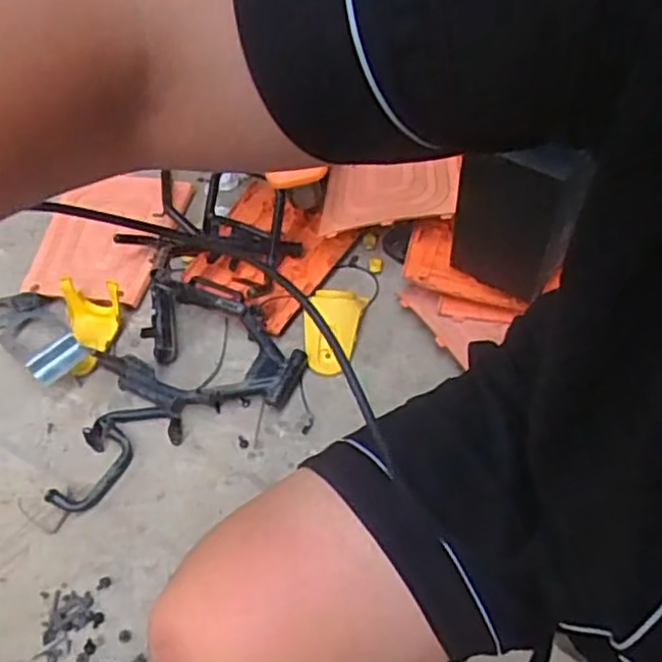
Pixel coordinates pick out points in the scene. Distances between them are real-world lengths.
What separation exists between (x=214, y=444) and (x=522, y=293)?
0.556 m

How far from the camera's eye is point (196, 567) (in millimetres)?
437

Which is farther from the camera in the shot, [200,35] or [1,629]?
[1,629]

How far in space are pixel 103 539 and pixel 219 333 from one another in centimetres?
38.6

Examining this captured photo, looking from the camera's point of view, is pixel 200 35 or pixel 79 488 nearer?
pixel 200 35

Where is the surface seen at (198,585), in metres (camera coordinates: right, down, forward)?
(-0.084, 0.160, 0.426)

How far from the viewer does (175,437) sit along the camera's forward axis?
1075mm

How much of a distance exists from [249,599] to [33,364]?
0.847 metres

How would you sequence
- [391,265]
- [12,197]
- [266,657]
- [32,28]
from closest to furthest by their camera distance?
[32,28], [12,197], [266,657], [391,265]

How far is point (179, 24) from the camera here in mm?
227

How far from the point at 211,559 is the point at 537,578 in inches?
8.83

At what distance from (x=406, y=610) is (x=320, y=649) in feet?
0.204

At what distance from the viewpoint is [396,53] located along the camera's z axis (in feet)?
0.762

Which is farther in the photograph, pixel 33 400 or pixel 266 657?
pixel 33 400

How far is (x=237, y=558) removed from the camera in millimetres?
432

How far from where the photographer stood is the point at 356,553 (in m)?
0.430

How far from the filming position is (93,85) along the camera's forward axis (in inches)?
8.86

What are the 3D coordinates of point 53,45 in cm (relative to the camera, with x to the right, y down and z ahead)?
(-8.8, -9.0, 21.4)

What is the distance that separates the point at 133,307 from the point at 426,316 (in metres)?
0.538

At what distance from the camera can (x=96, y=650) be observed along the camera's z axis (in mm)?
904

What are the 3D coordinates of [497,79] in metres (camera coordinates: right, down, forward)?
(0.063, -0.095, 0.255)

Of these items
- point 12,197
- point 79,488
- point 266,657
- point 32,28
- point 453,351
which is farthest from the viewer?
point 453,351

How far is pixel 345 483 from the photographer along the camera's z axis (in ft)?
1.616
